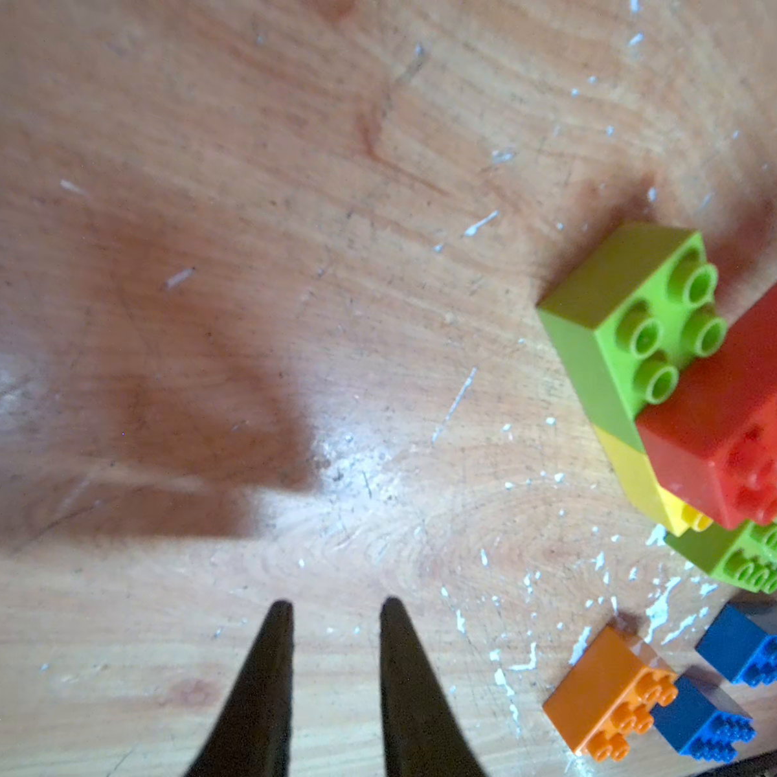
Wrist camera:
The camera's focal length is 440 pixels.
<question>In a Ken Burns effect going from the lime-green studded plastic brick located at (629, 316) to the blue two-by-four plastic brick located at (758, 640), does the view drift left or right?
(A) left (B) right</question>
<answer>B</answer>
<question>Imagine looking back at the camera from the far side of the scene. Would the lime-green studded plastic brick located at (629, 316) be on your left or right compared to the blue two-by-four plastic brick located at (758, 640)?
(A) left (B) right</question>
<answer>B</answer>
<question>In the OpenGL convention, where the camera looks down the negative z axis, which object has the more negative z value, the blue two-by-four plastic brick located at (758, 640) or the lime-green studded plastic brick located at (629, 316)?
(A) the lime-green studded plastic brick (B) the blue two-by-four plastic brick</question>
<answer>B</answer>
